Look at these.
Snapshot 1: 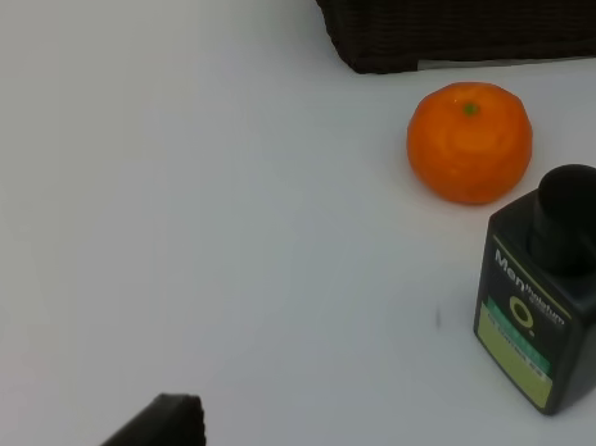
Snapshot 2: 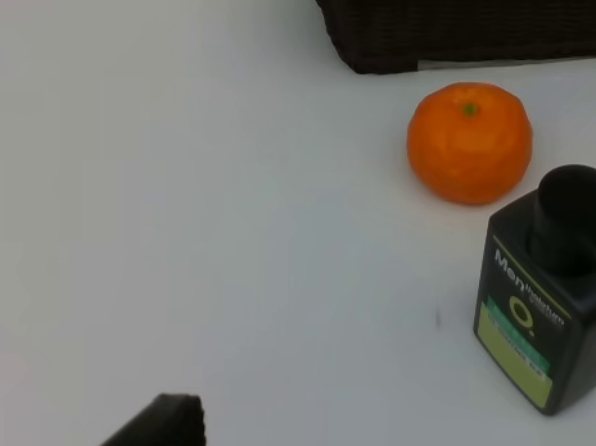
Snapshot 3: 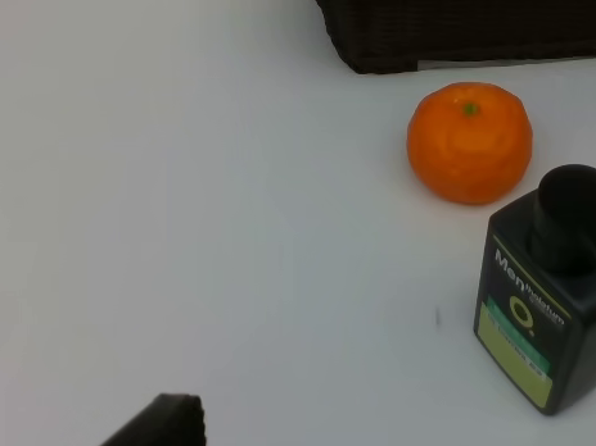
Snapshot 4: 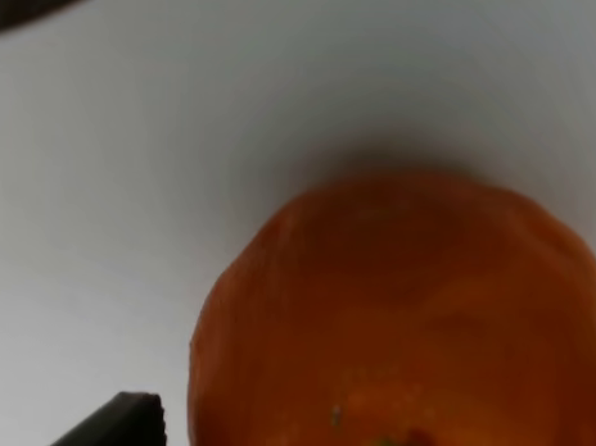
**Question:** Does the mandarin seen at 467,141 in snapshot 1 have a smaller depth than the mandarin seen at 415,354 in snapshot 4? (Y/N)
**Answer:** N

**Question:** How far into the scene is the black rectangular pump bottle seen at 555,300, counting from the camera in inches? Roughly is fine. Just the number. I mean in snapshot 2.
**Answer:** 13

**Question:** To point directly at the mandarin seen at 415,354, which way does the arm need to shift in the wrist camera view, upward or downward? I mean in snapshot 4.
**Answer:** up

